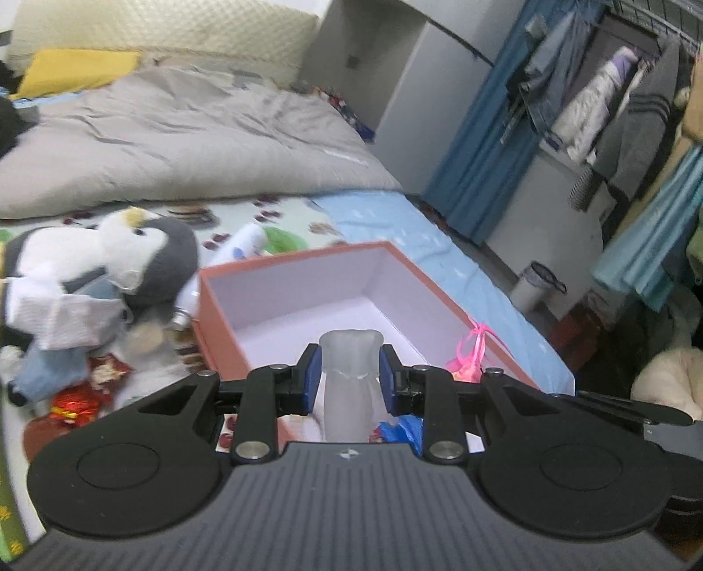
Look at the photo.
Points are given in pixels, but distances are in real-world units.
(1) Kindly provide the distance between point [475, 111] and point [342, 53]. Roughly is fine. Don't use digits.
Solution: One hundred three centimetres.
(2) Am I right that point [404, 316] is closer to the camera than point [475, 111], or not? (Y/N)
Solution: Y.
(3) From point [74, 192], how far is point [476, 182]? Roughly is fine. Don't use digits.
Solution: Two hundred twenty-eight centimetres.
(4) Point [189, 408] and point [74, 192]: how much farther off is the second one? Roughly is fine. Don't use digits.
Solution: Thirty-four centimetres.
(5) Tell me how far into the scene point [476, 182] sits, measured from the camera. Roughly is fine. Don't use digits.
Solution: Two hundred sixteen centimetres.
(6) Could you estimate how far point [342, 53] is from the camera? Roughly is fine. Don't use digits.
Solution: One hundred seventy-nine centimetres.
